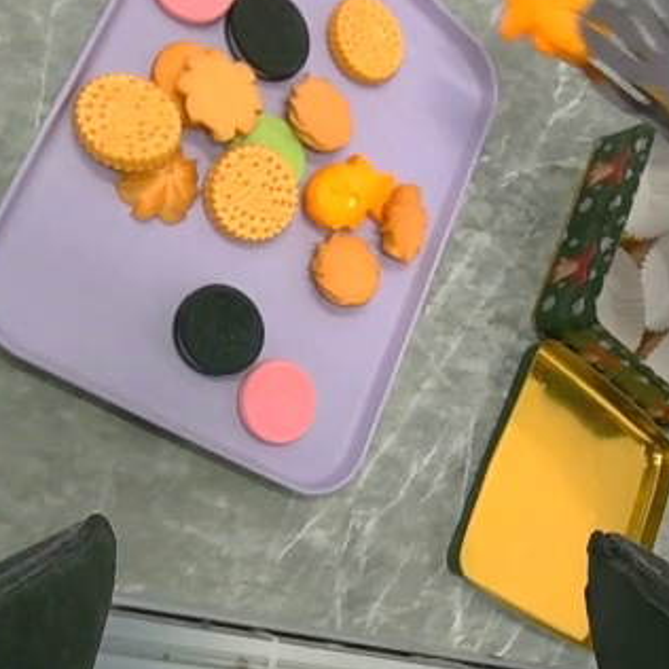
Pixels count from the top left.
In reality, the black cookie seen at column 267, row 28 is 4.5 centimetres wide.
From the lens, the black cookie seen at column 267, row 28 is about 42.8 centimetres away.
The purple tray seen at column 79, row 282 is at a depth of 38.8 centimetres.
